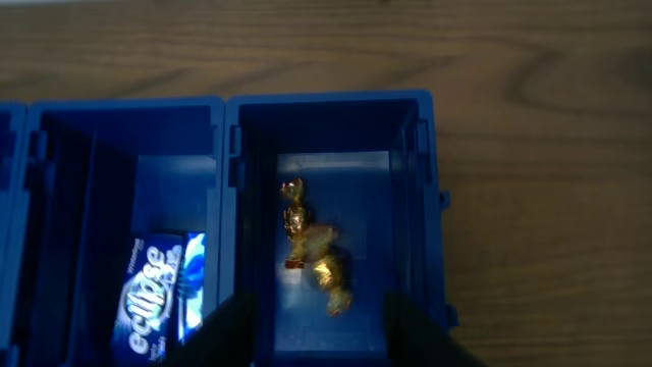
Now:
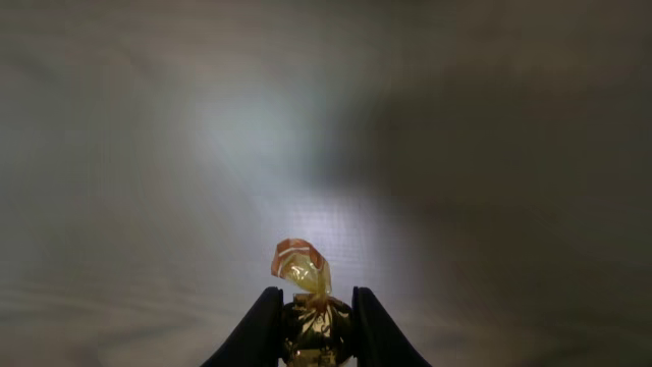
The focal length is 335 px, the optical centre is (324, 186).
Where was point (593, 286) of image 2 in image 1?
out of view
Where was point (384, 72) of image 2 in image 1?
out of view
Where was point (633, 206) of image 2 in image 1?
out of view
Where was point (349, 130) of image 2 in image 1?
out of view
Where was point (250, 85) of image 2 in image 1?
out of view
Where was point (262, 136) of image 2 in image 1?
out of view
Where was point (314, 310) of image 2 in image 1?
moved
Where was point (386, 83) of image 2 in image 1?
out of view
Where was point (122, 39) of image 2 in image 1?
out of view
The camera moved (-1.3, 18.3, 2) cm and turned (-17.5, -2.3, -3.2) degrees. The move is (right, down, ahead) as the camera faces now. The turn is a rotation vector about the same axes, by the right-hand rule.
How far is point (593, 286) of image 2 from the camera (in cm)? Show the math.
Same point in image 1: out of view, so can't triangulate
Estimated depth ≈ 23.4 cm
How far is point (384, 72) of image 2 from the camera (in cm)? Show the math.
Same point in image 1: out of view, so can't triangulate
Estimated depth ≈ 22.7 cm
